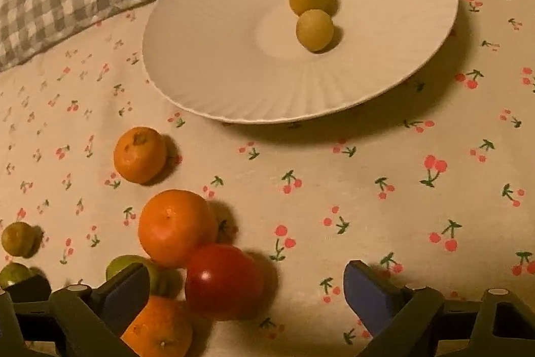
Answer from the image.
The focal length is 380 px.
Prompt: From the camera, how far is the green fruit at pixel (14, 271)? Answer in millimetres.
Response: about 220 millimetres

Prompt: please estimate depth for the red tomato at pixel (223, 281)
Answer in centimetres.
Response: about 16.3 centimetres

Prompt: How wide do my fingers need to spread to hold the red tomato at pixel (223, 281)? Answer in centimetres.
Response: about 3.6 centimetres

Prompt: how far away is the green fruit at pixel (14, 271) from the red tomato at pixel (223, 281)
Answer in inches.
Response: about 6.4 inches

